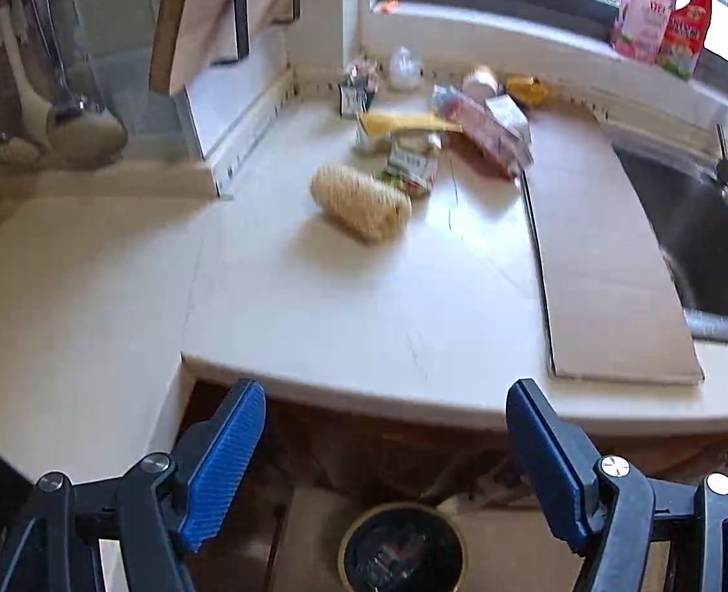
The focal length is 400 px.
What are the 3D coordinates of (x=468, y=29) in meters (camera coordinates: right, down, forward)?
(0.165, -0.426, 0.515)

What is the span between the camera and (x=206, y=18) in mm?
237

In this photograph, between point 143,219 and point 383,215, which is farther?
point 143,219

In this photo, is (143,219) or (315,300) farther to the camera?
(143,219)

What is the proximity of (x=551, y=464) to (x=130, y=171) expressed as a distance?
0.469 metres

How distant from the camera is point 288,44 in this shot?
496 mm

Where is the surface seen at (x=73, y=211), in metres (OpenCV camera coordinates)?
(-0.372, -0.103, 0.397)

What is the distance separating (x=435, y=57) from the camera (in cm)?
56.6

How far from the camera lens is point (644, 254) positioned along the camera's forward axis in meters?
0.343

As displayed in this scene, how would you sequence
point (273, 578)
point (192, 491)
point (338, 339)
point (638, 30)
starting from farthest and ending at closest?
point (273, 578)
point (638, 30)
point (338, 339)
point (192, 491)

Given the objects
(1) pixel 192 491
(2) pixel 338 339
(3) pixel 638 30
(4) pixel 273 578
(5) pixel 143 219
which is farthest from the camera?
(4) pixel 273 578

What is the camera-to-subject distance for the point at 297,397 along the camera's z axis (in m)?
0.293

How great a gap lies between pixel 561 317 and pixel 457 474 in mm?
268

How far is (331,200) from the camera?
342 mm

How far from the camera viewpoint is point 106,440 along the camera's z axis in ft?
0.788

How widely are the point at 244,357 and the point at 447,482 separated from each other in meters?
0.375

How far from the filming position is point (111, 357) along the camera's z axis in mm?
282

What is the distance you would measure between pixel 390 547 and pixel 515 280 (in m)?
0.749

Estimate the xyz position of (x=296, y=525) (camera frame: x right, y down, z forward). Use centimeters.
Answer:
(-16.4, 54.2, 81.8)

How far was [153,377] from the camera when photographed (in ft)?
0.903

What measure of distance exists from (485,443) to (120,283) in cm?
37.4

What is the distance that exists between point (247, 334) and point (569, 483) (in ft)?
0.879
